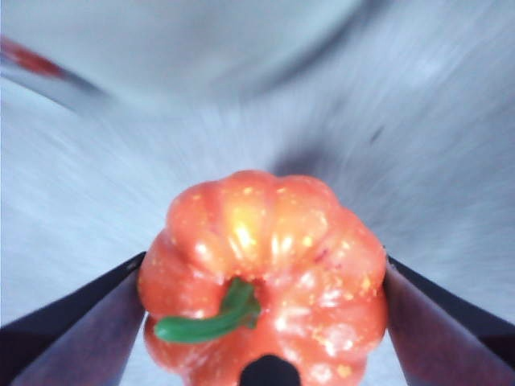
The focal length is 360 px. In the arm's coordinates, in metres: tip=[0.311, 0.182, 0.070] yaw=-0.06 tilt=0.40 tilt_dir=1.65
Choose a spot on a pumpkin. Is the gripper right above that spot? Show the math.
Pumpkin: at (265, 281)
Spot straight below the gripper: (263, 261)
Error right in the picture ≈ 0.002 m
Error up in the picture ≈ 0.000 m
Picture right, in the arm's axes = (cos(yaw), sin(yaw)) = (cos(-0.06), sin(-0.06)) = (0.998, -0.060)
Picture up, in the arm's axes = (-sin(yaw), cos(yaw)) = (0.060, 0.998)
Move = error right × picture right + error up × picture up = 0.002 × (0.998, -0.060) + 0.000 × (0.060, 0.998) = (0.002, 0.000) m
New position = tip + move = (0.311, 0.182) + (0.002, 0.000) = (0.313, 0.182) m
Length of the move = √(0.002² + 0.000²) = 0.002 m
Lined up (within 0.02 m)? 0.002 < 0.02, so yes
